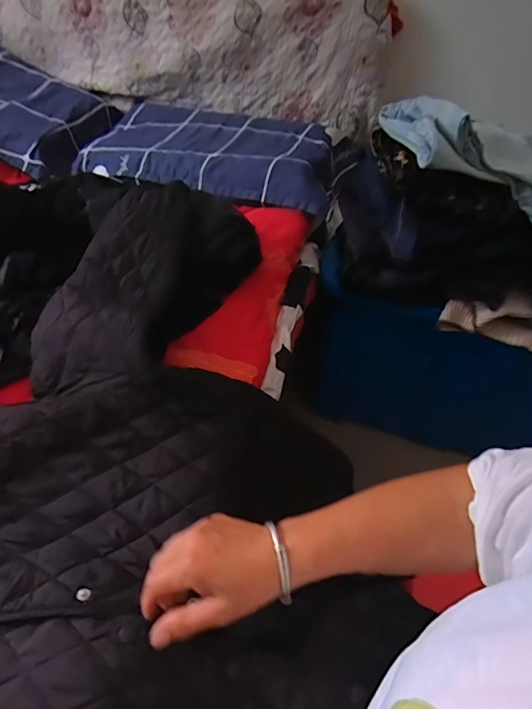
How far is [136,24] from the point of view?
1111 millimetres

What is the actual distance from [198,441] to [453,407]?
2.280 ft

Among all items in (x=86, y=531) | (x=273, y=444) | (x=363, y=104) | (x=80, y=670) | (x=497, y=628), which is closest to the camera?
(x=497, y=628)

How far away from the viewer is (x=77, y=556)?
0.42m

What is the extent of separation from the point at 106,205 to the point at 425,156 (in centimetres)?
54.9

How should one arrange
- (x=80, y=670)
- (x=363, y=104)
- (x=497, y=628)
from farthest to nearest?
(x=363, y=104) → (x=80, y=670) → (x=497, y=628)

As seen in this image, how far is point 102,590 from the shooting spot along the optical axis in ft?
1.32

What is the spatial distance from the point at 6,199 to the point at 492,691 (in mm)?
859

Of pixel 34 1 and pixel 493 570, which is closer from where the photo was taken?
pixel 493 570

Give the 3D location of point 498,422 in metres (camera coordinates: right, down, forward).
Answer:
(0.508, 0.149, 0.993)

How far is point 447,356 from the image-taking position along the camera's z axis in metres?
0.92

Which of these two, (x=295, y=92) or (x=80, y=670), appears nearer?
(x=80, y=670)

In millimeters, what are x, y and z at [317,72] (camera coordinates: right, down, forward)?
(120, -661, 1065)

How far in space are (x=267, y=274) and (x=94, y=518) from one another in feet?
1.57

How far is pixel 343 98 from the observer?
1.09 meters

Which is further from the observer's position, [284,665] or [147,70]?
[147,70]

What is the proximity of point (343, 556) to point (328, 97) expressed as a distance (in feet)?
3.54

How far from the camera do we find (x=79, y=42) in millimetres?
1178

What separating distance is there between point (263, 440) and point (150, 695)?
272 mm

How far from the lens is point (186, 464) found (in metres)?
0.49

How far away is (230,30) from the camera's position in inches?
41.63

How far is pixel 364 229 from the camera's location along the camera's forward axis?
0.84 m

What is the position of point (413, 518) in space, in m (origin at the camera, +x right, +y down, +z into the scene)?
(0.122, 0.137, 0.377)
